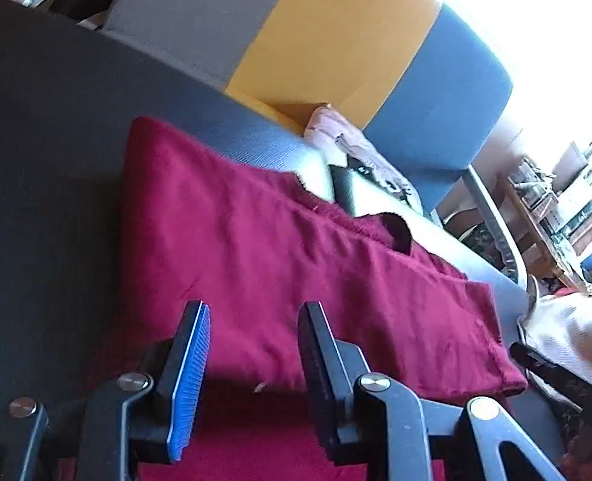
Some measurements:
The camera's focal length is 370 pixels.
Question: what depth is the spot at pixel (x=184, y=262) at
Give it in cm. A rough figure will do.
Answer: 19 cm.

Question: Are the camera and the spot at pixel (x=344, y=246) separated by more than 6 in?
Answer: Yes.

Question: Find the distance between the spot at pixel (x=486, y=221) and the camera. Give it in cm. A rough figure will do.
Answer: 96 cm.

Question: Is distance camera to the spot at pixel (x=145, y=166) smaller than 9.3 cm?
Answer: No.

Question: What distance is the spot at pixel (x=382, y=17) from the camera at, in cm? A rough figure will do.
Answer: 81 cm.

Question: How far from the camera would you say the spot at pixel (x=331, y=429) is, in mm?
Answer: 75 mm.

